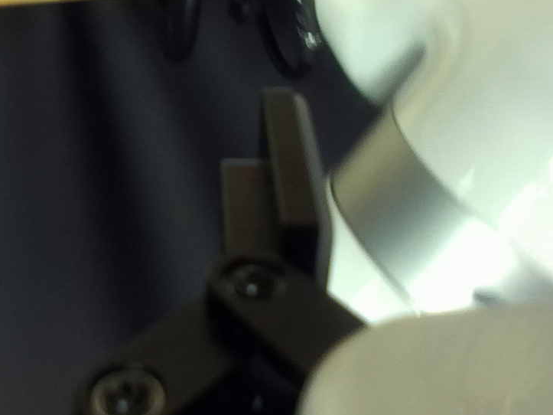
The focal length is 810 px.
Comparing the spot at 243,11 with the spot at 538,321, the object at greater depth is the spot at 243,11.
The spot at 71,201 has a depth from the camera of 26.5 in.
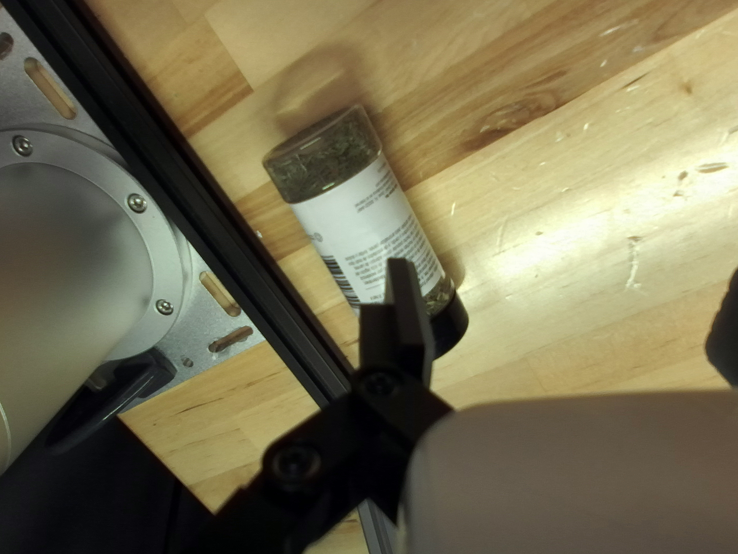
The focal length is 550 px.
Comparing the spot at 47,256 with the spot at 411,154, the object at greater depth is the spot at 411,154.
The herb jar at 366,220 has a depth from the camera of 8.2 in.
